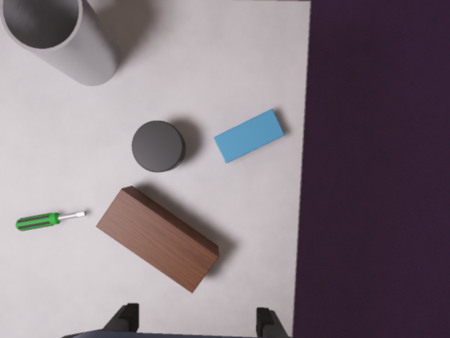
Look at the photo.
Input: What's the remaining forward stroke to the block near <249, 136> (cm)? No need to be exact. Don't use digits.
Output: twenty-one centimetres
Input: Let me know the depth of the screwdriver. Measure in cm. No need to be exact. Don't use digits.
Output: thirty-seven centimetres
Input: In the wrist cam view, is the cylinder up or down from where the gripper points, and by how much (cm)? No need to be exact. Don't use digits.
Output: up ten centimetres
